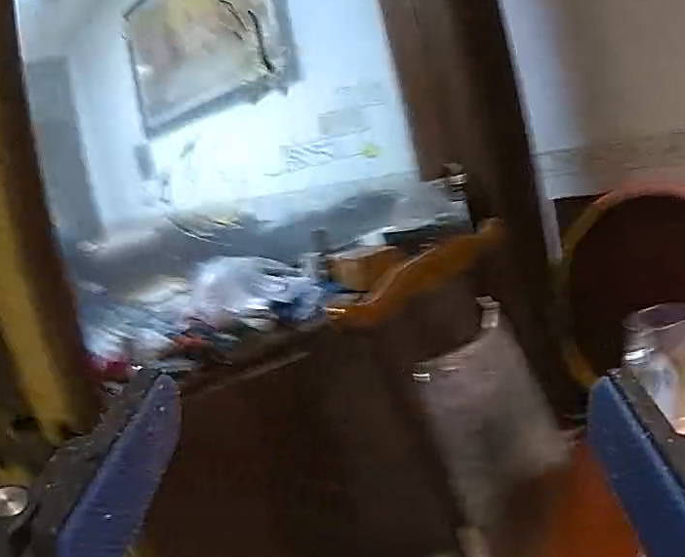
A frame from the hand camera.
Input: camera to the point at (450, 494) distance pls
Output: 30.6 in
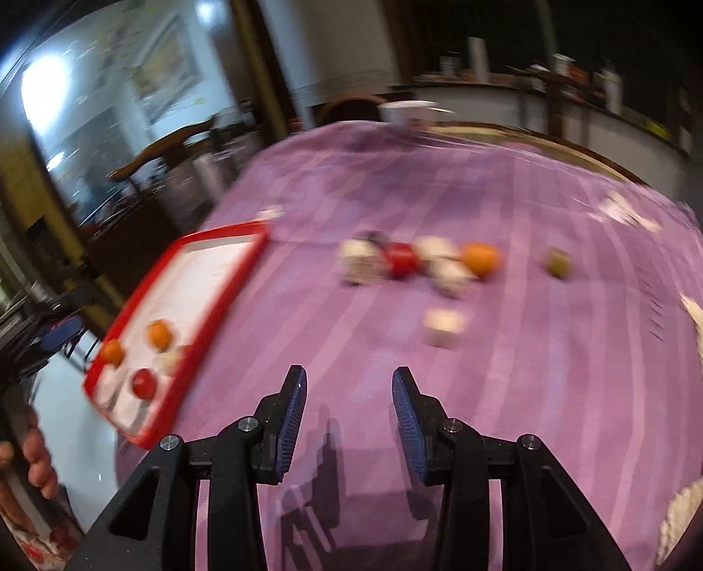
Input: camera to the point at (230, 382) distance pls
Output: 8.2 in
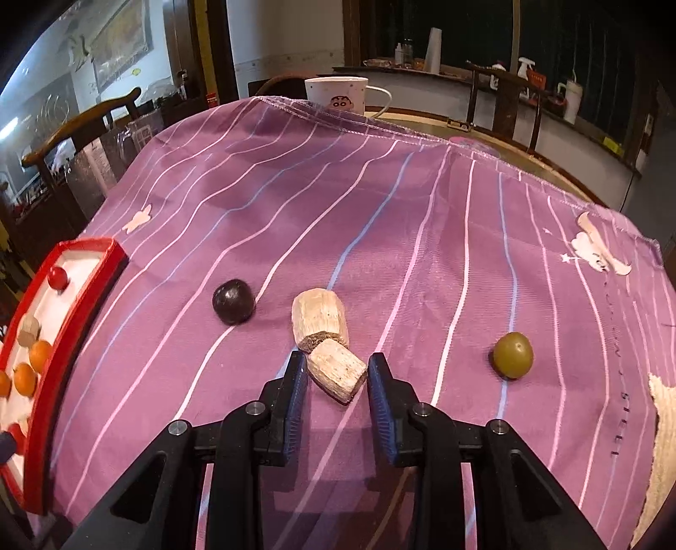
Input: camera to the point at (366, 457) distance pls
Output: 4.2 in
